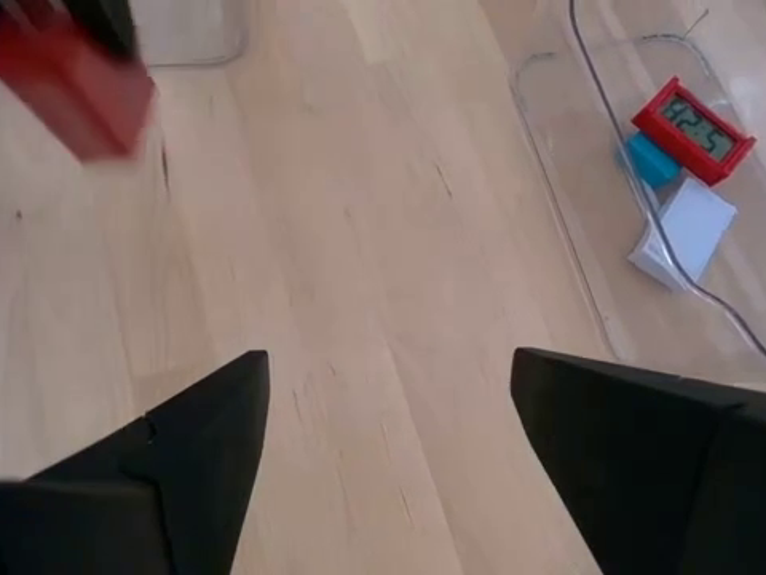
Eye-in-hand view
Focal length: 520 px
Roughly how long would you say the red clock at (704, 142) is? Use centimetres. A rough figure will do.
6 cm.
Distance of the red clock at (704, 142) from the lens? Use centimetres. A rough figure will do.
31 cm.
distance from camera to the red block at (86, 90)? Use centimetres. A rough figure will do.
19 cm.
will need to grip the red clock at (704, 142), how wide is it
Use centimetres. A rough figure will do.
3 cm.
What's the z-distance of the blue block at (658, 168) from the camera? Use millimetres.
322 mm.
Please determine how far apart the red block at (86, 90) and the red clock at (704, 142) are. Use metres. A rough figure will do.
0.33 m.
